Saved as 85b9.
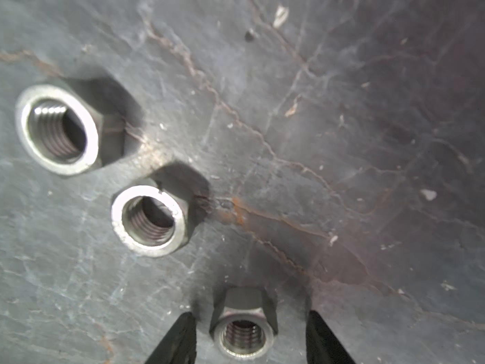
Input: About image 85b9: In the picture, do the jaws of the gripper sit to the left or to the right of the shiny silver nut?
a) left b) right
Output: b
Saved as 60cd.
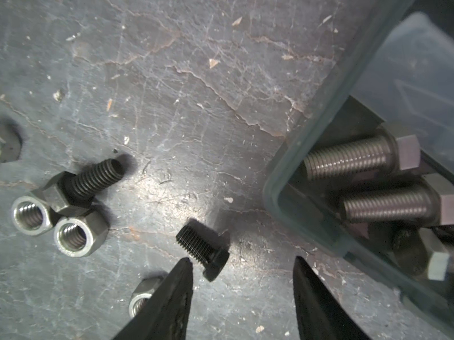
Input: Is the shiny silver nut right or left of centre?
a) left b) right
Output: a
